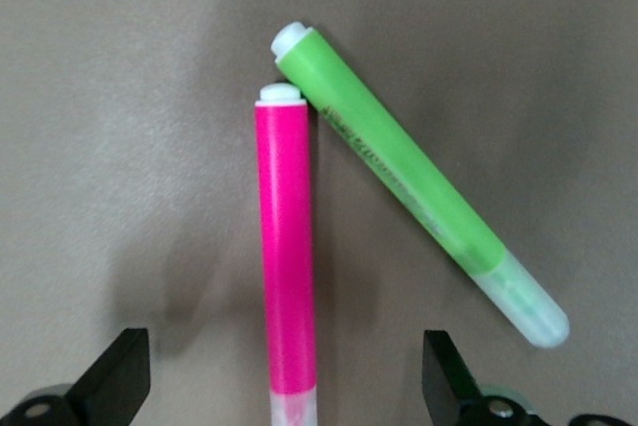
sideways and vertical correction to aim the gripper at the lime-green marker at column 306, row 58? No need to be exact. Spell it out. right by one centimetre, up by ten centimetres
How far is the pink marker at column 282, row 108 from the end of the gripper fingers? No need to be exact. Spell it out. eight centimetres
